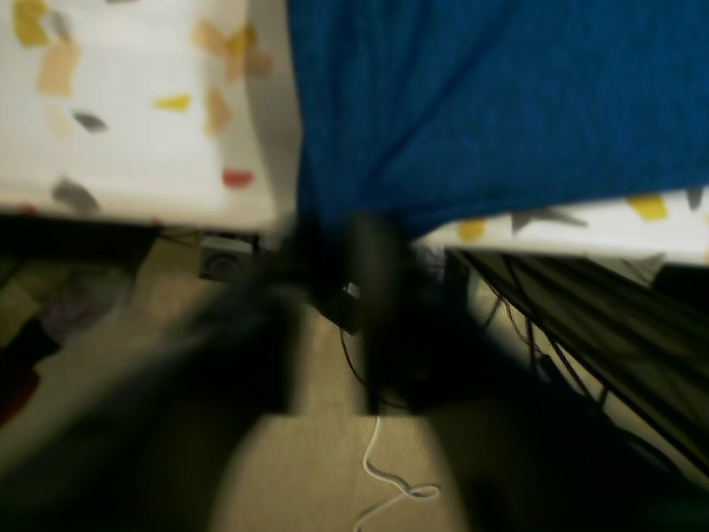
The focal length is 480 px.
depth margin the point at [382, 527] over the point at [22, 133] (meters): 0.978
